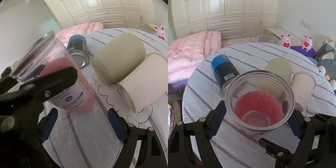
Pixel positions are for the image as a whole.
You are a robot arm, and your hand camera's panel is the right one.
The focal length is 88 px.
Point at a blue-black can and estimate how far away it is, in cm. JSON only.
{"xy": [225, 71], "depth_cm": 20.2}
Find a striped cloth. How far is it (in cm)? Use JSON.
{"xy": [270, 55], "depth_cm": 36.3}
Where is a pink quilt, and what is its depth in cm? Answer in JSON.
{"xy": [180, 61], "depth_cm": 56.8}
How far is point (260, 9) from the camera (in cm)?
147.6
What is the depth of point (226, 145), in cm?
13.6
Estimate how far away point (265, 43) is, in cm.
44.8
